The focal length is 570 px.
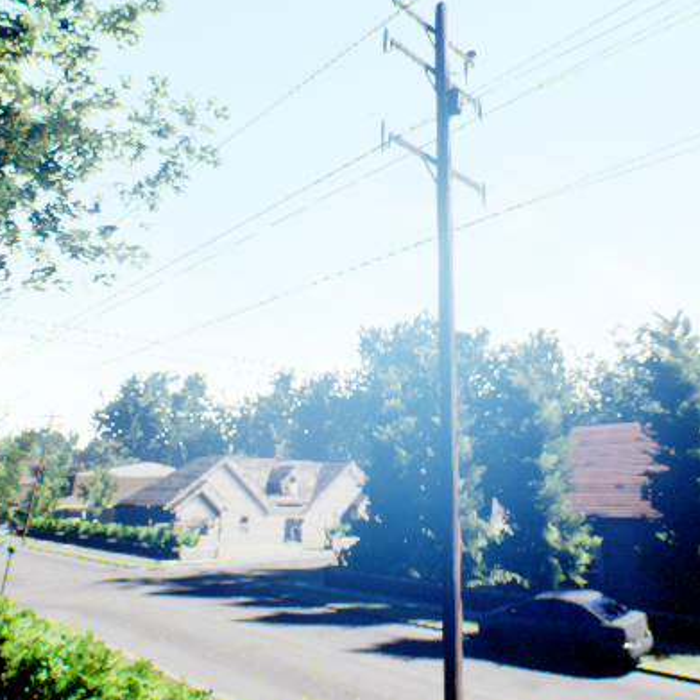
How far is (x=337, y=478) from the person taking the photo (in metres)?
64.4

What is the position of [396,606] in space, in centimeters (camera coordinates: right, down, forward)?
(211, 1011, 2471)

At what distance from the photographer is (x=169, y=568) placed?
129ft

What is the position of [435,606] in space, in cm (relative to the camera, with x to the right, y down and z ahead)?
(370, 1014, 2456)

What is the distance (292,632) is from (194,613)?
5.60 meters

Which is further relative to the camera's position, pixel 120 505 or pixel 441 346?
pixel 120 505

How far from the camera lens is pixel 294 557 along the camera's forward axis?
4474cm

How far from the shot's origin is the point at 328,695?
1452 centimetres

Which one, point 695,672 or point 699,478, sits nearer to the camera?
point 695,672

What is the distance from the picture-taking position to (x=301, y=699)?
14324 millimetres

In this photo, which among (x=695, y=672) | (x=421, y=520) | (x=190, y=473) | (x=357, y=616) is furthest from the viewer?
(x=190, y=473)

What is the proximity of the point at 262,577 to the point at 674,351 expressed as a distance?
25.2 m

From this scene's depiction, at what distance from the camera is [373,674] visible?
16010 millimetres

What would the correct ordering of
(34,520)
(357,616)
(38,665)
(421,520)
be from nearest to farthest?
(38,665) → (357,616) → (421,520) → (34,520)

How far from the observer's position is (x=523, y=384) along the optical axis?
24247 mm

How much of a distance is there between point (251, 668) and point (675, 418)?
1507 centimetres

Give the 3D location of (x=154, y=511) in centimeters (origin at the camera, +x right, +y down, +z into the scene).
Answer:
(-1632, 1341, 5452)

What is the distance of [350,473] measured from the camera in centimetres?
6616

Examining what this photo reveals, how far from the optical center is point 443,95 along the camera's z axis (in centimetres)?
842

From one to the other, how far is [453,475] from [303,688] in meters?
10.4

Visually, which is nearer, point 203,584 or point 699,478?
point 699,478

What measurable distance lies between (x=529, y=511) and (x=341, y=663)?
32.2 ft

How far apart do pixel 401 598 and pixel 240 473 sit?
111ft
